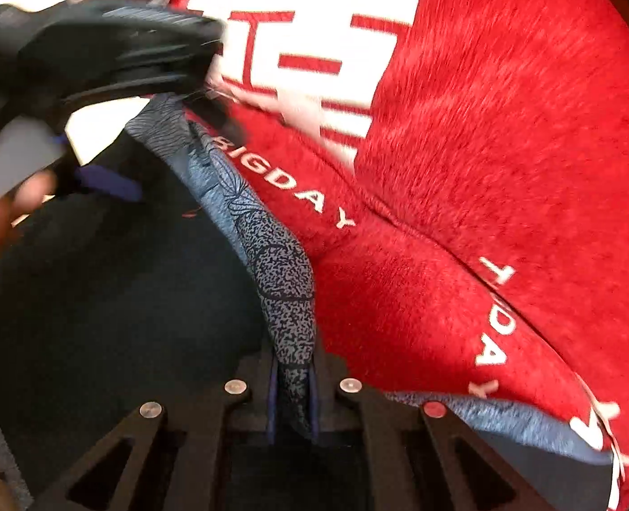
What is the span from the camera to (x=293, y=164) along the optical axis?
0.310 meters

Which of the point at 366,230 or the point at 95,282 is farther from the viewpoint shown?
the point at 366,230

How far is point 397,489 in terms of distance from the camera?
40mm

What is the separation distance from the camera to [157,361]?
0.469 ft

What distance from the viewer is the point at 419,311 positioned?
0.715ft

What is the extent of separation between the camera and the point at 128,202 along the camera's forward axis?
7.64 inches

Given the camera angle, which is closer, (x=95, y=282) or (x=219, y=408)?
(x=219, y=408)

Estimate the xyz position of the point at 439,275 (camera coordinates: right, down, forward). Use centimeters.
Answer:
(12.0, 1.8, 24.6)

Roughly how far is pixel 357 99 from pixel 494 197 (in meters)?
0.161

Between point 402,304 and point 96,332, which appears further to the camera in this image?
point 402,304

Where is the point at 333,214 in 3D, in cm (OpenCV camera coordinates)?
(2.1, -4.4, 29.9)

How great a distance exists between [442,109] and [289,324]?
219 millimetres

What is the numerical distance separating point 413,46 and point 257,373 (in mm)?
280

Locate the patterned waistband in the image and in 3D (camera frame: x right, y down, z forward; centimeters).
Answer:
(283, 281), at (-1.4, 1.1, 12.3)

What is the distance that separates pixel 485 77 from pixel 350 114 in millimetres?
147

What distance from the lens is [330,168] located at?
33.3 centimetres

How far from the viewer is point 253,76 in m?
0.294

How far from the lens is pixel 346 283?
237mm
